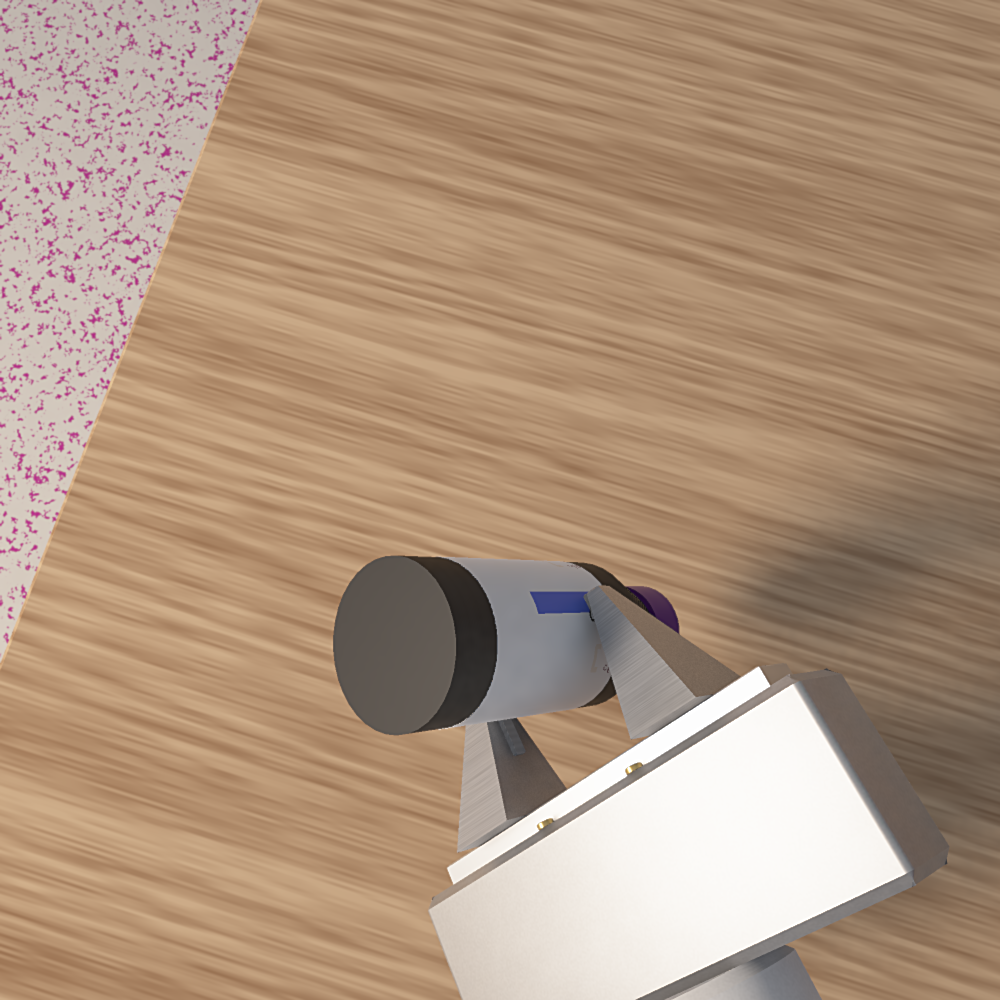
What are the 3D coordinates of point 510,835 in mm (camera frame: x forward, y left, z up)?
(280, -3, -95)

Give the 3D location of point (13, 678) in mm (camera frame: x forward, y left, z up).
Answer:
(366, 180, -66)

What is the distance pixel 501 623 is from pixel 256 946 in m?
0.186

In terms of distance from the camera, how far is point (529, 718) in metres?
0.365

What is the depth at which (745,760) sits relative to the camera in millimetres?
229

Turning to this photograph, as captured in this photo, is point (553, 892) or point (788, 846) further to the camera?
point (553, 892)

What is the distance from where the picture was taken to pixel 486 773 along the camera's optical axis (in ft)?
0.928

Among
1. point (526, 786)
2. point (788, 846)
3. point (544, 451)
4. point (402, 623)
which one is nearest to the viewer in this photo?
point (788, 846)

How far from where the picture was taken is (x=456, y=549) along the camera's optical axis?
0.376 metres

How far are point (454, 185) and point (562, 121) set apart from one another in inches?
2.09

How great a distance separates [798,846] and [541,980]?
86 millimetres

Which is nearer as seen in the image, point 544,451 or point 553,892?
point 553,892

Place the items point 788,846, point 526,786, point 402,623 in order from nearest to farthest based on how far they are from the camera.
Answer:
1. point 788,846
2. point 402,623
3. point 526,786

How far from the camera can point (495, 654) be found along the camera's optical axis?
0.795ft

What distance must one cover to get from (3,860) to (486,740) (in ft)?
0.641

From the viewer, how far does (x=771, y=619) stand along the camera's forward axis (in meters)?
0.373

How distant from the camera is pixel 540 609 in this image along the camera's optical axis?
0.850ft

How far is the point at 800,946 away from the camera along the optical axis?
1.155ft

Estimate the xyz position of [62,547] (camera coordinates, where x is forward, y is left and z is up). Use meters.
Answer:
(0.375, 0.166, -0.018)

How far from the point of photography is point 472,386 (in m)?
0.388

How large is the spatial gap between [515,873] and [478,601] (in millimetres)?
83

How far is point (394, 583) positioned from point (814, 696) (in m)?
0.103
